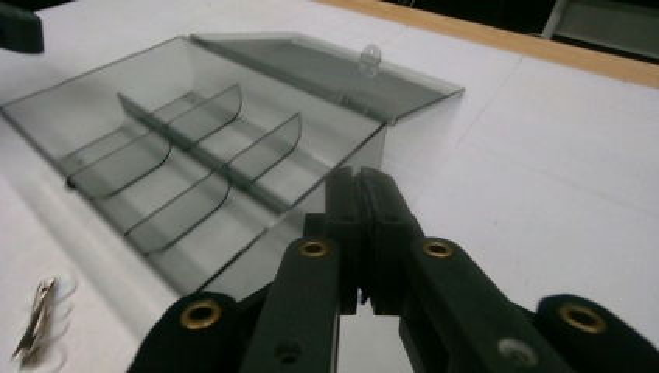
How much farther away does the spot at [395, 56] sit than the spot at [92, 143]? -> 79 millimeters
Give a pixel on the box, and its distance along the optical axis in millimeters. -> [179, 146], 212 millimeters
